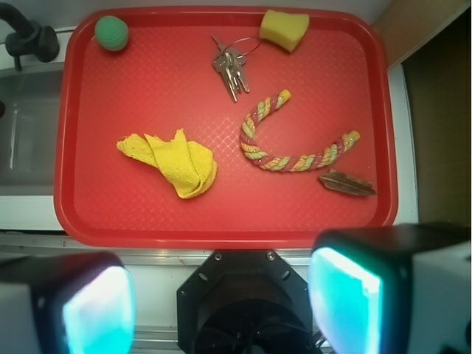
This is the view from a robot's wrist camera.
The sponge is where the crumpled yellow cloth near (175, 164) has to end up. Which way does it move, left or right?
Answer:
right
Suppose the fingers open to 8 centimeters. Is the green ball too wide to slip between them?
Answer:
no
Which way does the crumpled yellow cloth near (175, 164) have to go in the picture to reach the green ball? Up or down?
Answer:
up
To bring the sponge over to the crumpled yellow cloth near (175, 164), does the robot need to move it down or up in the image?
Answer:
down
